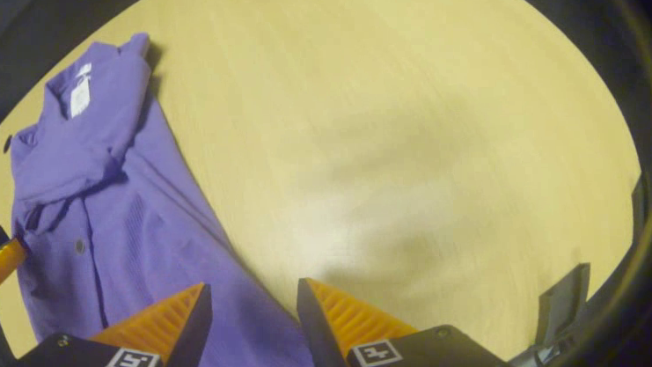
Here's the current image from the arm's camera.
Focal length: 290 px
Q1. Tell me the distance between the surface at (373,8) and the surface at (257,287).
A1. ~355 millimetres

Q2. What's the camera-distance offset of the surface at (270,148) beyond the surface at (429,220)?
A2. ~44 millimetres

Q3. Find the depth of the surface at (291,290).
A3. ~221 millimetres

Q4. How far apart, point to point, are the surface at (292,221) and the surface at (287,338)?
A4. ~111 millimetres

